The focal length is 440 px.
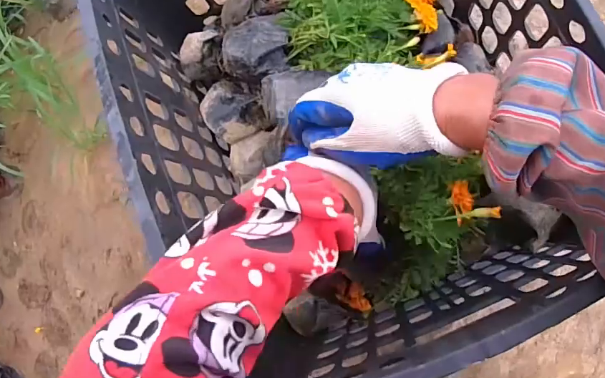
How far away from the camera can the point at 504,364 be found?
0.485 m

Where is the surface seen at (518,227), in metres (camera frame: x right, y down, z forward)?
(0.228, 0.037, 0.425)

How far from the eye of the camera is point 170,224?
0.308 meters

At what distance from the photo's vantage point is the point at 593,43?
258 mm

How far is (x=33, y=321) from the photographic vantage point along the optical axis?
0.614 m

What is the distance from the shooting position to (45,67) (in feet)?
1.952

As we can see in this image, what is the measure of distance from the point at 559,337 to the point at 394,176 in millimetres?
343

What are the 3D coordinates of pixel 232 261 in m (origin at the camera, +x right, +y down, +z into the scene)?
(-0.038, 0.039, 0.234)

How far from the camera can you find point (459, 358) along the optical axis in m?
0.244

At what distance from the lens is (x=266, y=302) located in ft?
0.806

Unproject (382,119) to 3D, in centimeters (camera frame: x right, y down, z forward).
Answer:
(4.8, -4.2, 26.1)

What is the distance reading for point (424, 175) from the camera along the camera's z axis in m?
0.329

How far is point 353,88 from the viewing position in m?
0.276
